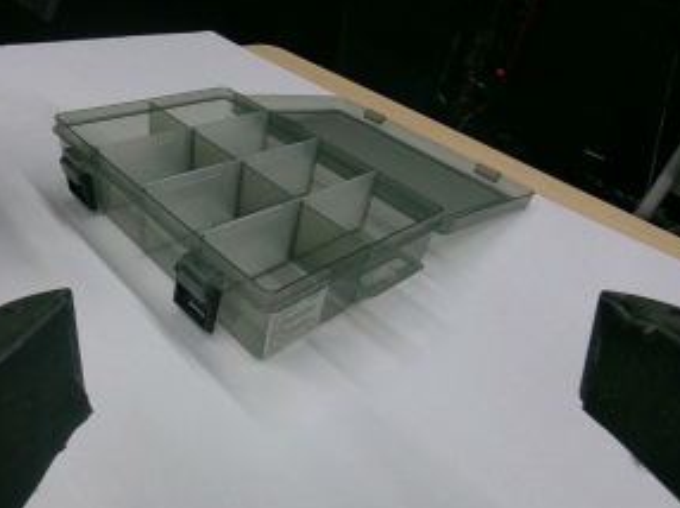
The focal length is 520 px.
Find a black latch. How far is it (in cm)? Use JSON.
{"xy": [198, 295], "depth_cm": 22.6}
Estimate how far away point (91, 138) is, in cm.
31.9
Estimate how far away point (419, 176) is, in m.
0.396
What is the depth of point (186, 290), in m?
0.237
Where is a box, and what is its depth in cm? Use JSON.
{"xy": [279, 195], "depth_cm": 27.7}
